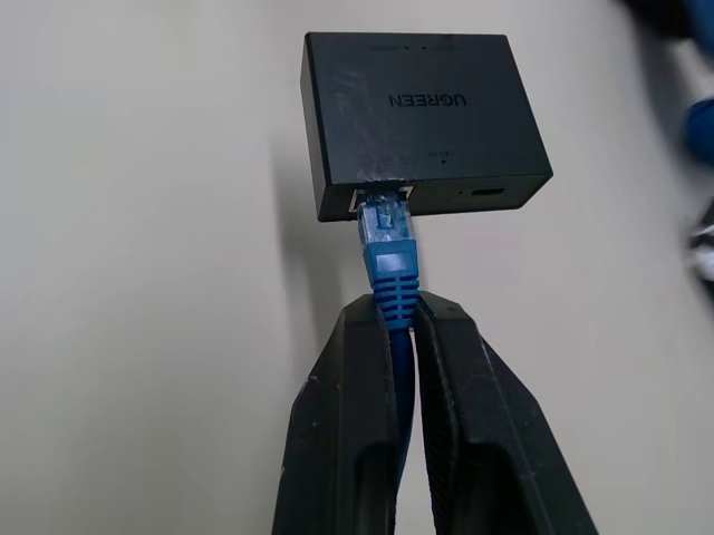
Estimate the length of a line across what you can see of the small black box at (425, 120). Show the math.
Actual span ≈ 4.6 cm
Edges: (420, 34), (432, 214)
Apparent span = √((432 - 420)² + (214 - 34)²) = 180 px
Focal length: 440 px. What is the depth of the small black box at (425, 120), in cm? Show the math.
Depth = focal length × actual span / apparent span = 440 × 4.6 / 180 = 11.2 cm
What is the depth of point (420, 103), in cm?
10.5
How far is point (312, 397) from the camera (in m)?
0.067
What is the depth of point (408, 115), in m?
0.104
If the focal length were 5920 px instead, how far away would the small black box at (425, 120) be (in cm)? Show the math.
Depth = focal length × actual span / apparent span = 5920 × 4.6 / 180 = 151.3 cm
